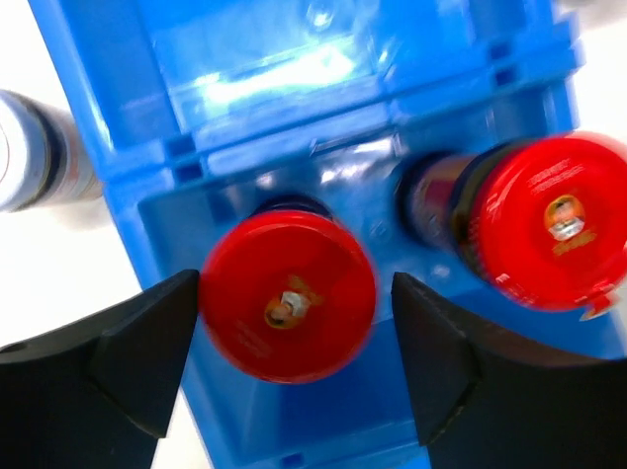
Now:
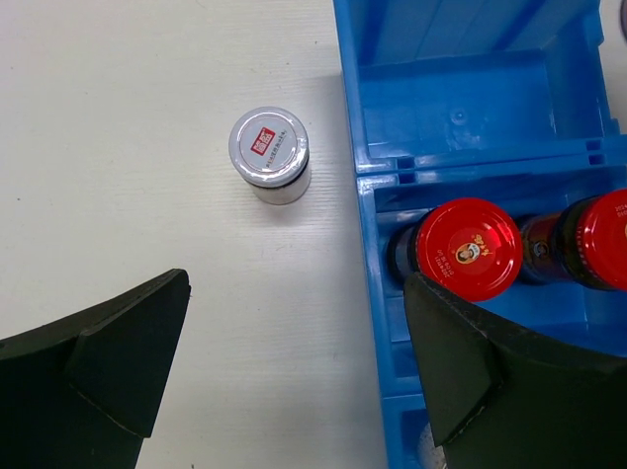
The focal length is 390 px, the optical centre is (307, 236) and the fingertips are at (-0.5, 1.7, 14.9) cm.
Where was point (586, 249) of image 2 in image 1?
[485, 244]
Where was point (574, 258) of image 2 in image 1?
[470, 251]
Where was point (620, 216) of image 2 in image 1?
[540, 189]
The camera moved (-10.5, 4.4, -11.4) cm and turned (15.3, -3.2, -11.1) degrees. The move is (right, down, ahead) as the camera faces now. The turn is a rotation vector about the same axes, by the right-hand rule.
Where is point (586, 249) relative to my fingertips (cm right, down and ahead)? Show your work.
Match in image 1: (485, 244)
Lens distortion: small
Corrected for the turn = (485, 244) rotated by (-15.3, 3.2, 11.1) degrees = (507, 393)
Shift in y = 393 - 249 = 144 px
Pixels from centre = 393 - 236 = 157 px
Depth = (focal length × move down - pixels from centre × move ahead) / shift = (390 × 4.4 - 157 × (-11.4)) / 144 = (1716 - (-1789.8)) / 144 = 3505.8 / 144 = 24.3 cm
Right of the camera ≈ 17.6 cm
Down from the camera ≈ 0.8 cm
From the fingertips = (right, down, depth) - fingertips = (17.6, 0.8, 24.3) - (-0.5, 1.7, 14.9) = (18.1, -0.9, 9.4) cm
If I closed now, would that point be between the fingertips? no
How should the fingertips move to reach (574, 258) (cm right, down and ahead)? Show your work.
Match in image 1: (470, 251)
Lens distortion: small
Corrected for the turn = (470, 251) rotated by (-15.3, 3.2, 11.1) degrees = (490, 397)
Shift in y = 397 - 258 = 139 px
Pixels from centre = 397 - 236 = 161 px
Depth = (focal length × move down - pixels from centre × move ahead) / shift = (390 × 4.4 - 161 × (-11.4)) / 139 = (1716 - (-1835.4)) / 139 = 3551.4 / 139 = 25.5 cm
Right of the camera ≈ 17.6 cm
Down from the camera ≈ 1.4 cm
From the fingertips = (right, down, depth) - fingertips = (17.6, 1.4, 25.5) - (-0.5, 1.7, 14.9) = (18.1, -0.3, 10.6) cm
If I closed now, would that point be between the fingertips? no
